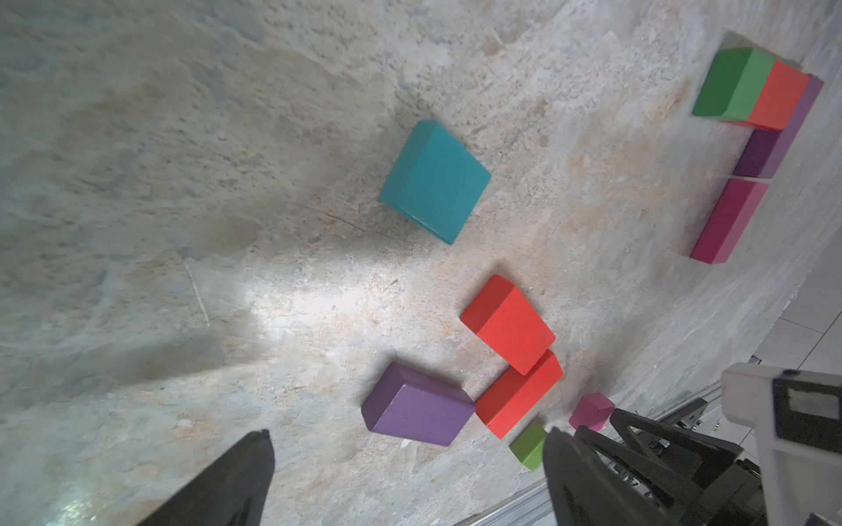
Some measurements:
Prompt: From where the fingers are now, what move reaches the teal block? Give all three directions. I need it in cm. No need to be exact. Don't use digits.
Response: Right one centimetre, up seven centimetres, forward four centimetres

